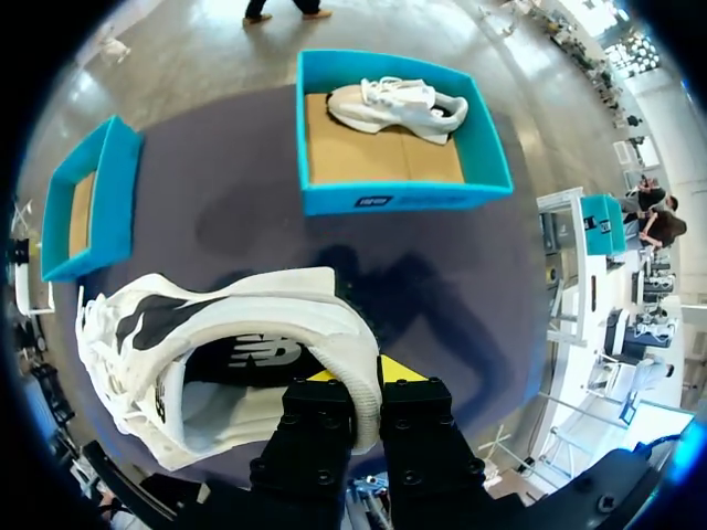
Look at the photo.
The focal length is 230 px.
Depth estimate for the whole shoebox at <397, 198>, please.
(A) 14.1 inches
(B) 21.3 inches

A

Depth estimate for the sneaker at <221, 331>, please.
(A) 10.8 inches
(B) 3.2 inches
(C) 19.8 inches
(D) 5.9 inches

B

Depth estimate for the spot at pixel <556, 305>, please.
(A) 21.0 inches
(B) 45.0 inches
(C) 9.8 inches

B

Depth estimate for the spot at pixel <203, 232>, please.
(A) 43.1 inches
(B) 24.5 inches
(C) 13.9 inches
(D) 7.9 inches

C

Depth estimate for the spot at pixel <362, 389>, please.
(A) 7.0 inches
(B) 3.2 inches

B

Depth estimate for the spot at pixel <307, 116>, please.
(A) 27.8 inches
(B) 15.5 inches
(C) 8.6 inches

B

